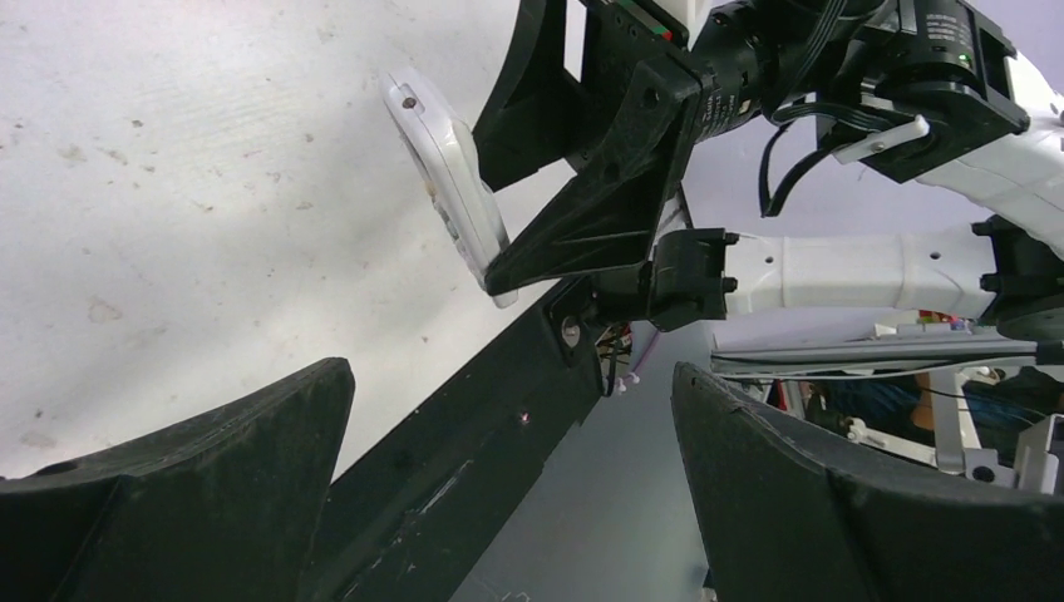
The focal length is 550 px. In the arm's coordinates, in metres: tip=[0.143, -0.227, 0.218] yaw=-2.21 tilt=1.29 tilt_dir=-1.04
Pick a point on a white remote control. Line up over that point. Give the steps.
White remote control: at (437, 137)
Where the gripper would land: (188, 386)
Error right in the image ≈ -0.001 m
Error up in the image ≈ 0.079 m
Image right, in the arm's axes = (cos(yaw), sin(yaw)) = (cos(-2.21), sin(-2.21)) = (-0.597, -0.803)
Image up, in the arm's axes = (-sin(yaw), cos(yaw)) = (0.803, -0.597)
Move = error right * image right + error up * image up = -0.001 * (-0.597, -0.803) + 0.079 * (0.803, -0.597) = (0.064, -0.046) m
Goal = tip + move = (0.143, -0.227) + (0.064, -0.046) = (0.207, -0.273) m
Length of the move = sqrt(0.064^2 + (-0.046)^2) = 0.079 m
Lined up to begin with (within 0.02 m)? 0.079 >= 0.02, so no
